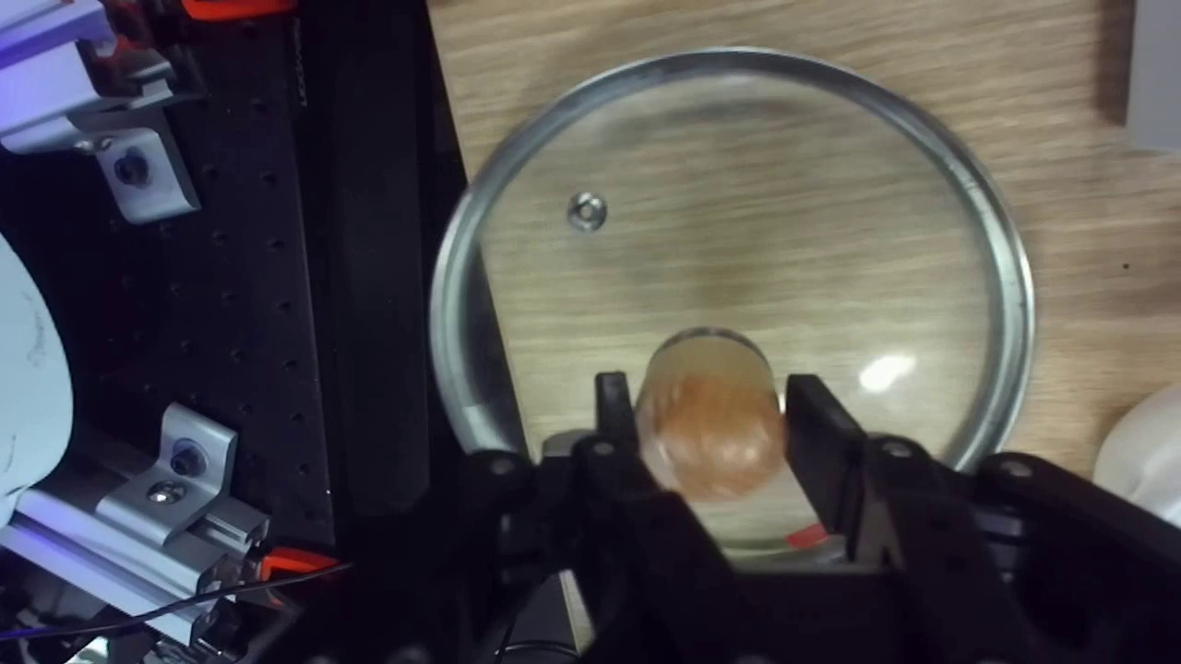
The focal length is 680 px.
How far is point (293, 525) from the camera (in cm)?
32.3
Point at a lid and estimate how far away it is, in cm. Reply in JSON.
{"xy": [732, 192], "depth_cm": 20.6}
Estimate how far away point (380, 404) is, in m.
0.296
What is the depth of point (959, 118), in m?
0.186
